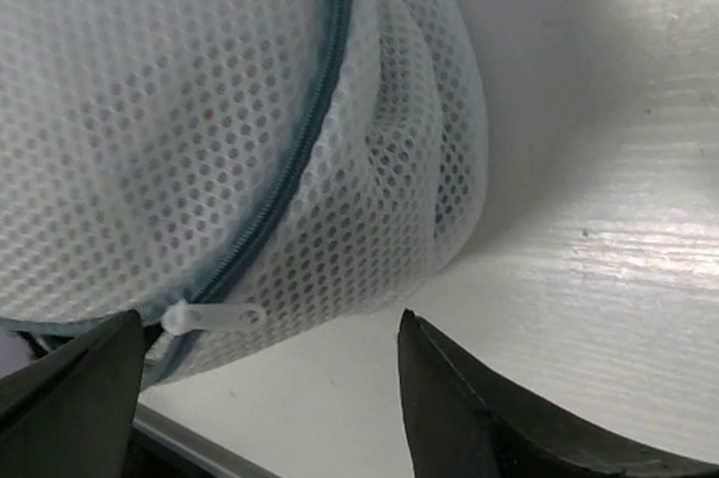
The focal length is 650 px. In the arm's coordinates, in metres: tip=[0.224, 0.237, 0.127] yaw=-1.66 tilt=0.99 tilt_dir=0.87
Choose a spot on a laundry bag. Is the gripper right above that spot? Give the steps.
Laundry bag: at (174, 90)
Where the gripper would land: (548, 227)
Error right in the image ≈ -0.031 m
Error up in the image ≈ 0.051 m
Image right, in the arm's axes = (cos(yaw), sin(yaw)) = (cos(-1.66), sin(-1.66)) = (-0.089, -0.996)
Image up, in the arm's axes = (-sin(yaw), cos(yaw)) = (0.996, -0.089)
Move = error right · image right + error up · image up = -0.031 · (-0.089, -0.996) + 0.051 · (0.996, -0.089) = (0.054, 0.026) m
Goal = tip + move = (0.224, 0.237) + (0.054, 0.026) = (0.278, 0.263) m
Length of the move = √(0.054² + 0.026²) = 0.060 m
Lined up (within 0.02 m)? 0.060 ≥ 0.02, so no
